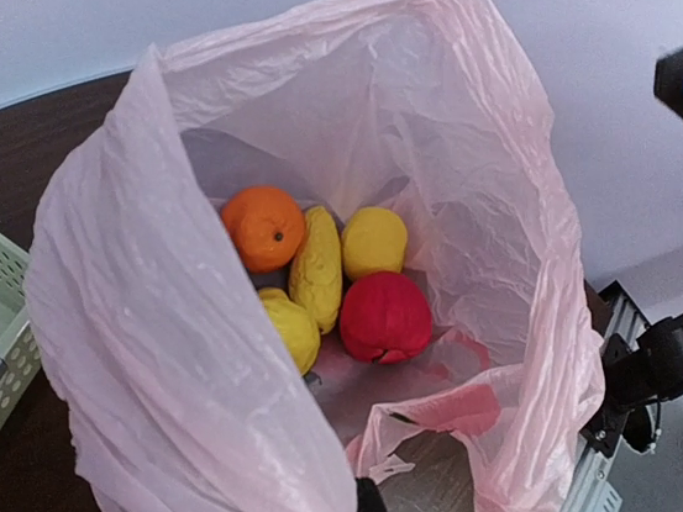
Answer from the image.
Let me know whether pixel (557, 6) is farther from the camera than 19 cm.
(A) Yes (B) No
A

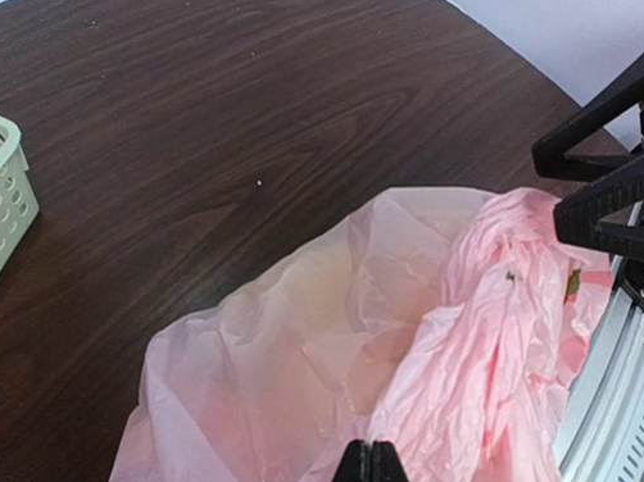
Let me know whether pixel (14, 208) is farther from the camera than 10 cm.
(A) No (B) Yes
B

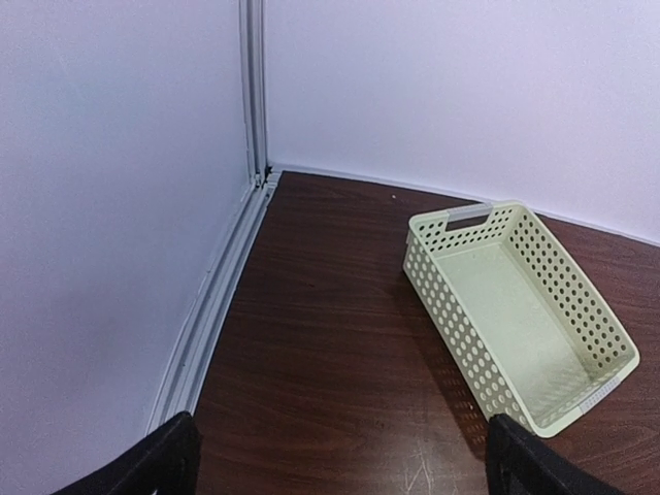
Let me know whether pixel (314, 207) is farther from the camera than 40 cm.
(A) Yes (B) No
A

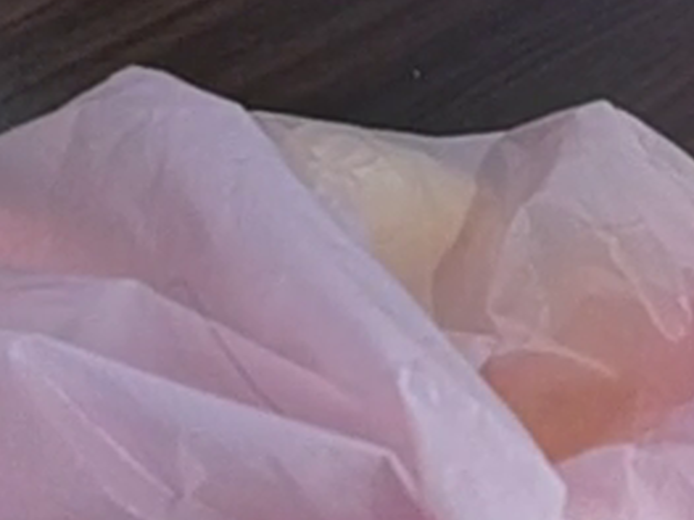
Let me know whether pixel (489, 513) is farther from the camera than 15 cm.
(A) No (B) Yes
A

